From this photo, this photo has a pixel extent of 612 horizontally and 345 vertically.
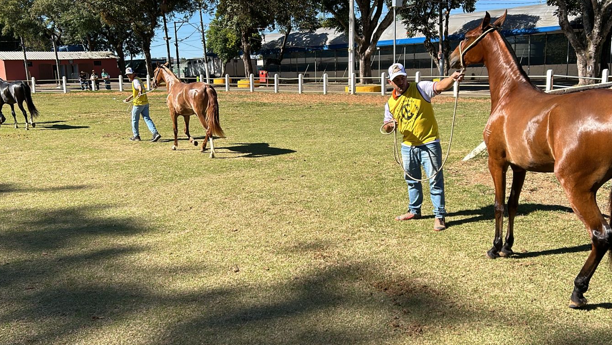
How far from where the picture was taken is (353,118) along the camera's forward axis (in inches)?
679

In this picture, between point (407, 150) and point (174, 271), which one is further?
point (407, 150)

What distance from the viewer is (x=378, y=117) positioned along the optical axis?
1737 cm

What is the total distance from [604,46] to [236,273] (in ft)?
108

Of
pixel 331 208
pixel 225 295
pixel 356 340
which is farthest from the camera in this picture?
pixel 331 208

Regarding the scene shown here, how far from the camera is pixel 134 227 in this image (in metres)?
6.10

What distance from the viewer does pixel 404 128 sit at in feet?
18.5

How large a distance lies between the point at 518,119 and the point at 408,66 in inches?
1484

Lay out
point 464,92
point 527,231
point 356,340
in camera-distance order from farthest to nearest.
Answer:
point 464,92 > point 527,231 > point 356,340

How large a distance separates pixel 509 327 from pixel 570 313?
1.86 feet

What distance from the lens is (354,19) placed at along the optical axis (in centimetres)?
2790

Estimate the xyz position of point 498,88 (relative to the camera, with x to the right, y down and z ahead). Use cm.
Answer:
(195, -85, 492)

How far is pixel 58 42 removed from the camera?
188 feet

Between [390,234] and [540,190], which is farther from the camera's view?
[540,190]

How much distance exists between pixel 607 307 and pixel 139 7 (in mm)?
42741

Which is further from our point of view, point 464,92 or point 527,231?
point 464,92

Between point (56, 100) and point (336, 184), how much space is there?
24.7 metres

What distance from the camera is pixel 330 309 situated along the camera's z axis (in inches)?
153

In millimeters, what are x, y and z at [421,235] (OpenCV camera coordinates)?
(1302, 715, 5492)

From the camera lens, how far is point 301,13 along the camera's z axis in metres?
32.9

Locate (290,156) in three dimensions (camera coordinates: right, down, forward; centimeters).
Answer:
(-32, -34, 1039)

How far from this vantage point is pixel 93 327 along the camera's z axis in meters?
3.69

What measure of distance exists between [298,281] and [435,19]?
3660 centimetres
